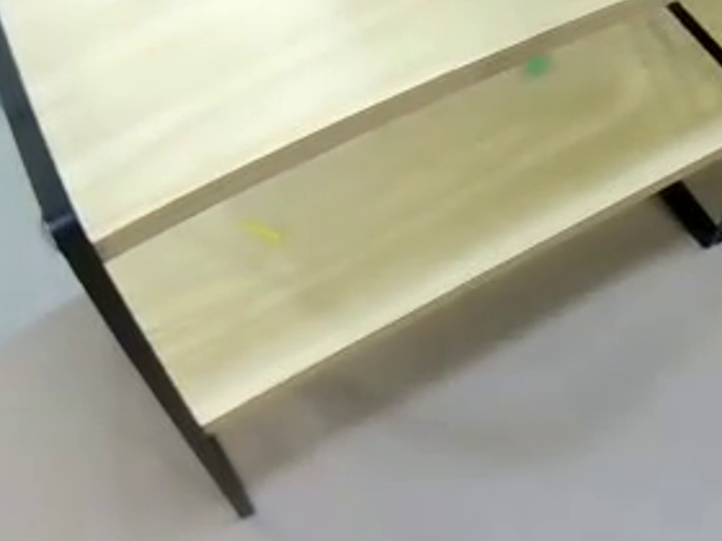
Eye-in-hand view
Looking through the camera, the spot at pixel x=517, y=434 is about 62.8 centimetres away.
From where the picture was taken, the spot at pixel x=161, y=501 is about 61.9 centimetres away.
The spot at pixel x=705, y=359 lies at roughly 64.6 centimetres from the camera.
Measured point to point, the spot at pixel x=694, y=145 and the spot at pixel x=403, y=34 are 26.6 centimetres apart.
Between the spot at pixel x=517, y=434 and the spot at pixel x=692, y=307, the distance is 16.9 centimetres.
Given the spot at pixel x=403, y=34 and the spot at pixel x=692, y=307, the farther one from the lens is the spot at pixel x=692, y=307.
